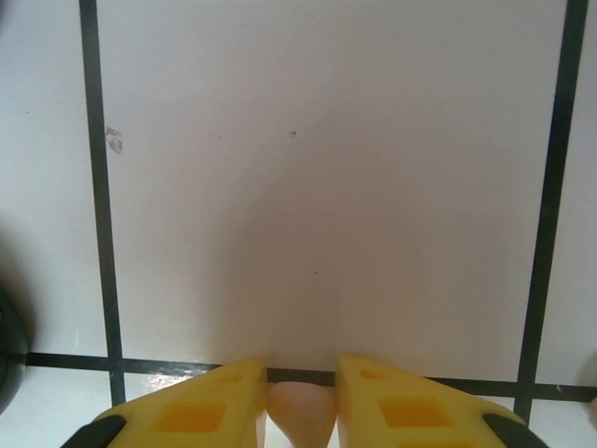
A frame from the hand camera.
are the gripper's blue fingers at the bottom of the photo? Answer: the fingers are at the bottom, but they're yellow, not blue.
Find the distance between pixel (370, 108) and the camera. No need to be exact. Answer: The range from the camera to pixel (370, 108) is 8 cm.
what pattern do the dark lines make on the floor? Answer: a square grid
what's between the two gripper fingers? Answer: a rounded pinkish object
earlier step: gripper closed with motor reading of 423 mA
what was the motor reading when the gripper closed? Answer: 423 mA
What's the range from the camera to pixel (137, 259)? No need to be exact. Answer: The camera is separated from pixel (137, 259) by 9 cm.
